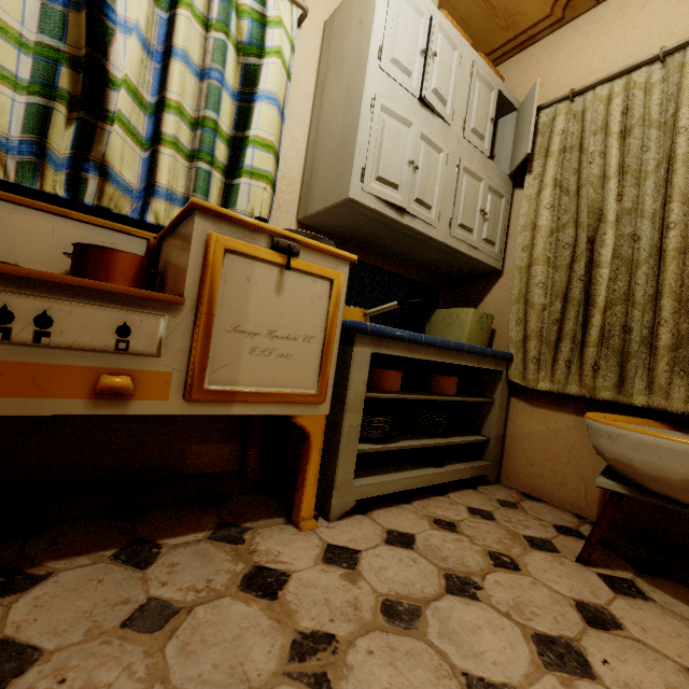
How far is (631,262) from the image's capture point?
1700mm

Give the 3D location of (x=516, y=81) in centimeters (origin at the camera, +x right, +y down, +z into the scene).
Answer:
(120, -184, 241)

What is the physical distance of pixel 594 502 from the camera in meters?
1.77

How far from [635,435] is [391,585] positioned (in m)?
0.94

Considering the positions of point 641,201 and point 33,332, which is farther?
point 641,201

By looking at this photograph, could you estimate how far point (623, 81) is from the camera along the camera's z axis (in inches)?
71.2

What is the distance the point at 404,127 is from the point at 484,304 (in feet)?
4.16

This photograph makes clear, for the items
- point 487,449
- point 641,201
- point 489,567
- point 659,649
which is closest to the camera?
point 659,649

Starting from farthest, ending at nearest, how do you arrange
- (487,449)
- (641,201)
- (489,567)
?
(487,449), (641,201), (489,567)

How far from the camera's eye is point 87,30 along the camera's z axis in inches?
48.1

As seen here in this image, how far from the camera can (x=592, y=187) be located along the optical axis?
181 centimetres

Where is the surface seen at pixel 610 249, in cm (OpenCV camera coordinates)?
(132, -47, 171)

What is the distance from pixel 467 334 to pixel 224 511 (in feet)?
5.20

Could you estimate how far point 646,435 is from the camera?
112cm

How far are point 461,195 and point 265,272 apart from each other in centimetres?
141

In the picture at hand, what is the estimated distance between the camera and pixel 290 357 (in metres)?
1.20

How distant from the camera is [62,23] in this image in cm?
125

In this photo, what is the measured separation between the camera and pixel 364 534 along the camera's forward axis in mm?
1321

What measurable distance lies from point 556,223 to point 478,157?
596mm

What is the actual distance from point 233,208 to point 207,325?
0.80m

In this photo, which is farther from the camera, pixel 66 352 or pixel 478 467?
pixel 478 467

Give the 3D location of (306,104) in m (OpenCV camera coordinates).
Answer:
(-0.21, -1.30, 1.87)

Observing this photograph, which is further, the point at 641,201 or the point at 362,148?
the point at 641,201
